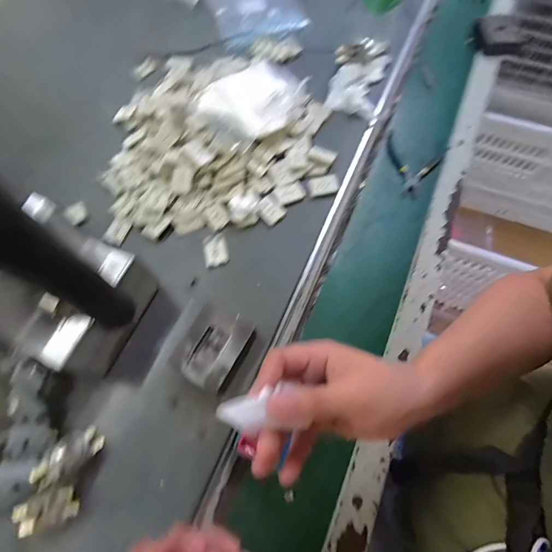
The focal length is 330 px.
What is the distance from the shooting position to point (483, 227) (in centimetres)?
99.2

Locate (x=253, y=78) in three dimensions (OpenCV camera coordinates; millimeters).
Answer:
(-32, -283, 481)

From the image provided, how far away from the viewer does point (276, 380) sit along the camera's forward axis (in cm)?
22.3

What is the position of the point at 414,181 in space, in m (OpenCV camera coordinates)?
(0.207, -0.142, 0.501)

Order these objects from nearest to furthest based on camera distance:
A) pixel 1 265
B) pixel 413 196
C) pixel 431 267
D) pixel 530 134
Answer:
1. pixel 1 265
2. pixel 431 267
3. pixel 413 196
4. pixel 530 134

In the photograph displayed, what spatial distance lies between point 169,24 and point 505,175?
850mm

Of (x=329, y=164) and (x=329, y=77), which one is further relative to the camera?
(x=329, y=77)

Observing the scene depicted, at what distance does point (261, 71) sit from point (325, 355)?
1.454 feet

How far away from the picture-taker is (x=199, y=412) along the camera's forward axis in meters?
0.367

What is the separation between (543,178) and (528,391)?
726 mm

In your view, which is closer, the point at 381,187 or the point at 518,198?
the point at 381,187

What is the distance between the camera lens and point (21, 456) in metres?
0.328

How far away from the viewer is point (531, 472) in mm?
299

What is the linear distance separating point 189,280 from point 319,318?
198 millimetres

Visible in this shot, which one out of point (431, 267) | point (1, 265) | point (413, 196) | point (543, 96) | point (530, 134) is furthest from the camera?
point (543, 96)

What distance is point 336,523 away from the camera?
0.340m

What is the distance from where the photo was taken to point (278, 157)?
482 mm

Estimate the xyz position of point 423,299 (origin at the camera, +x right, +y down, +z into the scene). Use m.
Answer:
(0.192, 0.030, 0.435)

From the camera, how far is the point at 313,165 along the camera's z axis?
47.9cm

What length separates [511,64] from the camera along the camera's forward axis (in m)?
1.108

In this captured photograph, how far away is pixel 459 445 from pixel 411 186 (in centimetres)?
34.5

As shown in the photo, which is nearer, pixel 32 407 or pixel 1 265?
pixel 1 265

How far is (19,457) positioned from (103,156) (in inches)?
27.69
